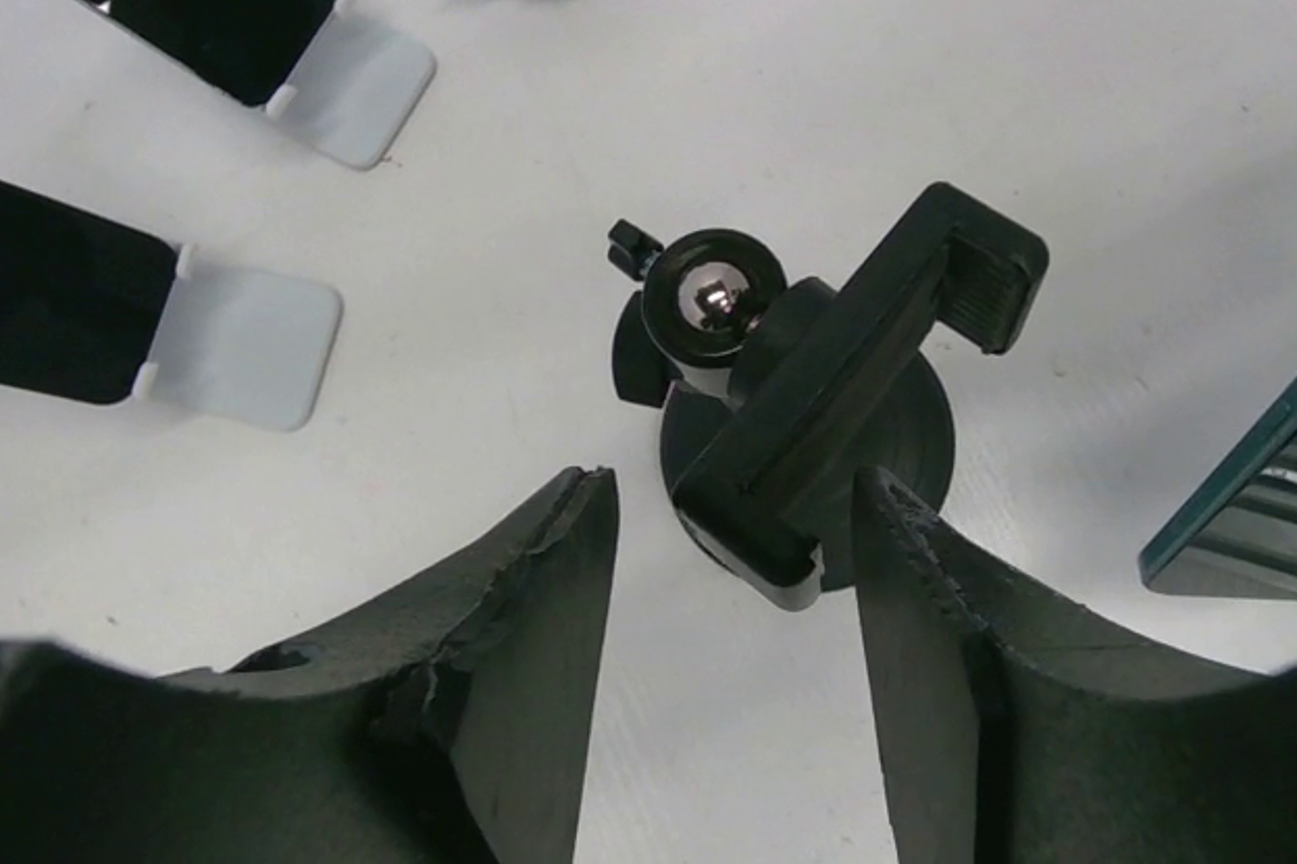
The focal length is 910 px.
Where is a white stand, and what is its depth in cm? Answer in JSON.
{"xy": [248, 321], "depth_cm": 40.6}
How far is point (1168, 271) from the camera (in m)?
0.345
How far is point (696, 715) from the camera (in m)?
0.340
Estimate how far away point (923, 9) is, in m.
0.384
